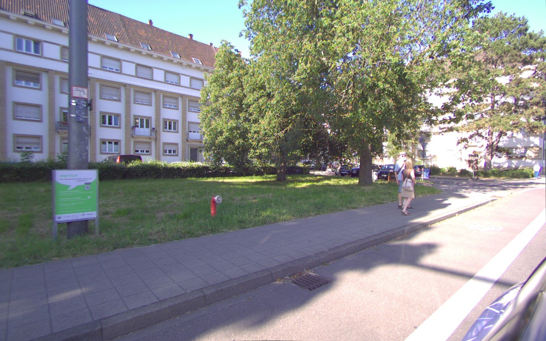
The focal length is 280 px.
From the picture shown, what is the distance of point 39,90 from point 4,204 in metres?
27.5

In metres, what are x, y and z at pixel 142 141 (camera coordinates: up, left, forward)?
(3.16, 16.29, 36.27)

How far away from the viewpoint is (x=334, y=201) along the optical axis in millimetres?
8963

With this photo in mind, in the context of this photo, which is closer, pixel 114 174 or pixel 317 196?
pixel 317 196

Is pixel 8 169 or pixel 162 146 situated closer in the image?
pixel 8 169

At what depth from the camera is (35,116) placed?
1137 inches

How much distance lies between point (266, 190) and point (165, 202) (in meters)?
4.40

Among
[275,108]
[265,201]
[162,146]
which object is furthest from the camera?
[162,146]

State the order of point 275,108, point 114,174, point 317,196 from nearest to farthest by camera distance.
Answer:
point 317,196 < point 275,108 < point 114,174

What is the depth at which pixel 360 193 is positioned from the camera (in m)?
11.7

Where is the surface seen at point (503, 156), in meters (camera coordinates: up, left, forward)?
(1.52, -34.93, 42.12)

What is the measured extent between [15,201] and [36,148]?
2541 cm

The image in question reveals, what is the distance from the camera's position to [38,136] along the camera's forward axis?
95.7ft

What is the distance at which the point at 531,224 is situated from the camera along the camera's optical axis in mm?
7099

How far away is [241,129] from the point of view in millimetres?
16385

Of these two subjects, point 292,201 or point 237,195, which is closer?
point 292,201

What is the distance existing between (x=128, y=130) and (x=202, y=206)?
30.9 m

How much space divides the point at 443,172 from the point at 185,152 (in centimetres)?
3468

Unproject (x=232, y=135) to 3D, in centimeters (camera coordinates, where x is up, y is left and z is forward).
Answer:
(181, 215, 1659)

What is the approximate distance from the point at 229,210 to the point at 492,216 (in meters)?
7.67

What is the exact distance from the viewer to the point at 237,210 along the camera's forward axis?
7380mm

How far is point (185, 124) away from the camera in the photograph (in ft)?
130

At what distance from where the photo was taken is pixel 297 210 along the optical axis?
768cm
